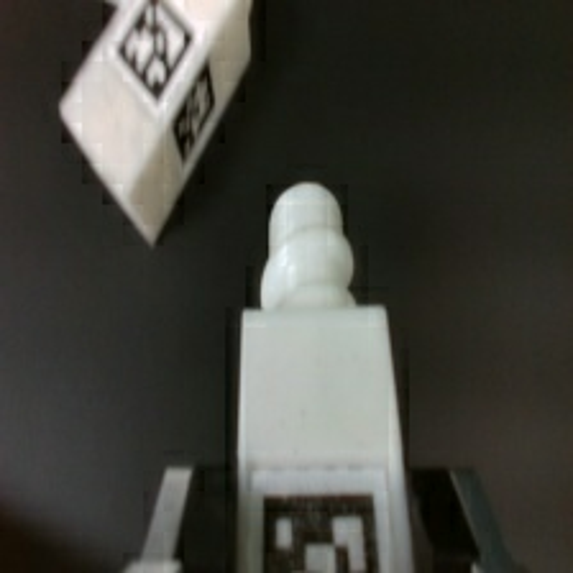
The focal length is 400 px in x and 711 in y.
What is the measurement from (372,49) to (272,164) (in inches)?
2.10

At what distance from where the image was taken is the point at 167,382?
151mm

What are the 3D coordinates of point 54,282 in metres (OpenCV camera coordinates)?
(-0.090, 0.000, 0.155)

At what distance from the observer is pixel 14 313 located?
15.2 cm

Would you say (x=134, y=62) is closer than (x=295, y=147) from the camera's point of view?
Yes

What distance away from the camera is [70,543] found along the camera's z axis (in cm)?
14.2

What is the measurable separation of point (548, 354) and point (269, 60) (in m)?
0.132

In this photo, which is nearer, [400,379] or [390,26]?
[400,379]

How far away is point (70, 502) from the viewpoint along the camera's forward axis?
0.144 meters

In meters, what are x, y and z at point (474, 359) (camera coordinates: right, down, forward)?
(0.072, 0.017, 0.158)

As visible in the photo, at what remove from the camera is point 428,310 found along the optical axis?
0.160 metres

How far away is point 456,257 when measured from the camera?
0.164 metres

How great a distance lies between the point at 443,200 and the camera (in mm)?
167

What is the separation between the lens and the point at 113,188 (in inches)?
5.22

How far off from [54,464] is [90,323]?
3.0cm

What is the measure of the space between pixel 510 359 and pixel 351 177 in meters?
0.074

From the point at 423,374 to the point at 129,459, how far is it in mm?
111

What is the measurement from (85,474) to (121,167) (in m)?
0.064

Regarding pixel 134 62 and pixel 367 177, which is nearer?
pixel 134 62

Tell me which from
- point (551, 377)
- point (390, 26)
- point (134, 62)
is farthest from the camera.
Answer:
point (390, 26)

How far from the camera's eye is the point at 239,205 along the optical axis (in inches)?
6.42

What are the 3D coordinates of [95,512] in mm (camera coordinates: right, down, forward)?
(-69, 46, 144)

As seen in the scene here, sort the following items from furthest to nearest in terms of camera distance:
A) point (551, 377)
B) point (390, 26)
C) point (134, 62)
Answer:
point (390, 26)
point (551, 377)
point (134, 62)
